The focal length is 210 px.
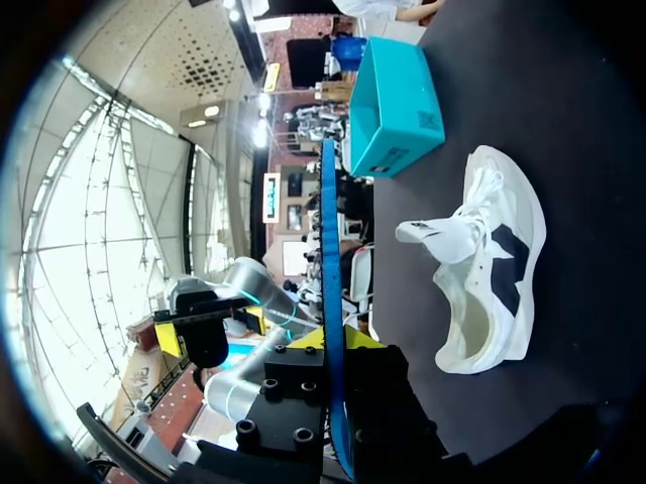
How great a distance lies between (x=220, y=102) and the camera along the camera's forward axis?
4.816 m

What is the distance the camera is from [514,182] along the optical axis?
0.170 metres

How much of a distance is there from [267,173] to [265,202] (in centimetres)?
94.8

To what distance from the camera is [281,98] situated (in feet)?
17.277

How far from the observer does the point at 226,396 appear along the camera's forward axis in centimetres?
35.8

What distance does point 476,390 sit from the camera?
0.790 feet

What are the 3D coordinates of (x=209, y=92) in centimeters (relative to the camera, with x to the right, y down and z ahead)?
(-398.1, -486.2, 437.9)

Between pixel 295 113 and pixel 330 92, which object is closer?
pixel 295 113

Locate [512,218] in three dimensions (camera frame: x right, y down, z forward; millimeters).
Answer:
(190, -32, 172)

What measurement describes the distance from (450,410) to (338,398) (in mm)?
415

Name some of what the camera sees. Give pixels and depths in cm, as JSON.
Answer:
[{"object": "shoe", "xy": [483, 282], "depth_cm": 17.0}, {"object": "insole", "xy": [329, 304], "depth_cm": 8.3}]

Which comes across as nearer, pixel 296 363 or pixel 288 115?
pixel 296 363

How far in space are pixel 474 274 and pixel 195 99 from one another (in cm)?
782.2

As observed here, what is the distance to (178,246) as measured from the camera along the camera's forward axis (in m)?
5.102

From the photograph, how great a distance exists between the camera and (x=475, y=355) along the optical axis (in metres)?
0.173

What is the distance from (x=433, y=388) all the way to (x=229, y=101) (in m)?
7.617

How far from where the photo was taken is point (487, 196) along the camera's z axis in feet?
0.609

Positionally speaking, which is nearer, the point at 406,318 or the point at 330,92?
the point at 406,318
